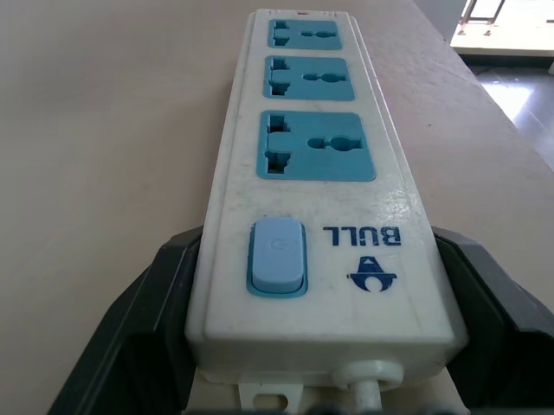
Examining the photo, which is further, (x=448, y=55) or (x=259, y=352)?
(x=448, y=55)

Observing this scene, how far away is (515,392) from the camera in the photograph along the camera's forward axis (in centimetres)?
6.3

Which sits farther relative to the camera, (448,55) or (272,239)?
(448,55)

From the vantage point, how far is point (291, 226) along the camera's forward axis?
0.080m

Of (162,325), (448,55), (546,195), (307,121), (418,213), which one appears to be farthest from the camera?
(448,55)

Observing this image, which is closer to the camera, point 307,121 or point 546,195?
point 307,121

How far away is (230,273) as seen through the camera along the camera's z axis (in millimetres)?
74

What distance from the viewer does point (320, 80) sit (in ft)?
0.436

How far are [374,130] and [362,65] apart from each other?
0.047 m

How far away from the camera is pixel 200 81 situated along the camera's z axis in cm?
19.5

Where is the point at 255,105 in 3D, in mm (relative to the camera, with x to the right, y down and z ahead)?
(-7, -36, 120)

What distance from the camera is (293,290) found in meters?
0.071

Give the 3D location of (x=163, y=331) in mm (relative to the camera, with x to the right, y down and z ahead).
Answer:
(-20, 22, 60)

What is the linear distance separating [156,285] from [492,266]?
6.9 centimetres

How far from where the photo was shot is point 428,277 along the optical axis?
0.075 m

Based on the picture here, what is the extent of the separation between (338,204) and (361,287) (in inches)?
0.94

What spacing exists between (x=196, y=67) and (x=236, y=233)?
0.523 feet

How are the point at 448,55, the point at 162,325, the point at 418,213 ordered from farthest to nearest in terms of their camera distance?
the point at 448,55 > the point at 418,213 > the point at 162,325

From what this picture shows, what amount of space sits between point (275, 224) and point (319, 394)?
0.046 metres

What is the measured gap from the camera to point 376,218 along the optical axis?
8.6 cm

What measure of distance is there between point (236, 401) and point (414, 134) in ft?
0.472

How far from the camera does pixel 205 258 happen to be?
7.7cm

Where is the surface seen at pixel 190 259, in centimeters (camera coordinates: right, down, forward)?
(-2.0, 1.2, 7.8)
